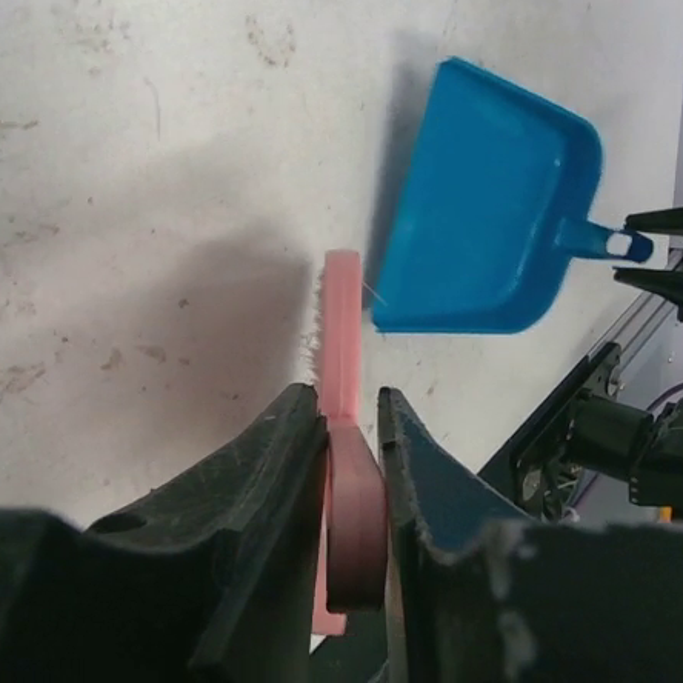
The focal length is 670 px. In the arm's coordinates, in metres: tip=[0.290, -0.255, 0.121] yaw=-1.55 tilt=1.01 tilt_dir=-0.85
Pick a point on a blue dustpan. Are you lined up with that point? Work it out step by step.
Blue dustpan: pixel (494, 228)
Where the gripper would land if lowered straight down: (92, 305)
Gap right in the image ≈ 0.220 m
Gap up in the image ≈ -0.001 m
Image right, in the arm's axes = (cos(yaw), sin(yaw)) = (cos(-1.55), sin(-1.55)) = (0.021, -1.000)
Image up, in the arm's axes = (-sin(yaw), cos(yaw)) = (1.000, 0.021)
Move = gap right · image right + gap up · image up = 0.220 · (0.021, -1.000) + (-0.001) · (1.000, 0.021) = (0.004, -0.220) m
Goal = tip + move = (0.290, -0.255) + (0.004, -0.220) = (0.294, -0.475) m
Distance to move = √(0.004² + (-0.220)²) = 0.220 m
Lined up (within 0.02 m)? 0.220 ≥ 0.02, so no
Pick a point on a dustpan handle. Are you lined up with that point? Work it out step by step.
Dustpan handle: pixel (579, 237)
Where the gripper would land if lowered straight down: (92, 305)
Gap right in the image ≈ 0.252 m
Gap up in the image ≈ -0.005 m (as if seen from straight overhead; perspective puts the point's pixel above the landing spot)
Image right, in the arm's axes = (cos(yaw), sin(yaw)) = (cos(-1.55), sin(-1.55)) = (0.021, -1.000)
Image up, in the arm's axes = (-sin(yaw), cos(yaw)) = (1.000, 0.021)
Move = gap right · image right + gap up · image up = 0.252 · (0.021, -1.000) + (-0.005) · (1.000, 0.021) = (0.000, -0.252) m
Goal = tip + move = (0.290, -0.255) + (0.000, -0.252) = (0.290, -0.507) m
Distance to move = √(0.000² + (-0.252)²) = 0.252 m
Lined up (within 0.02 m)? 0.252 ≥ 0.02, so no
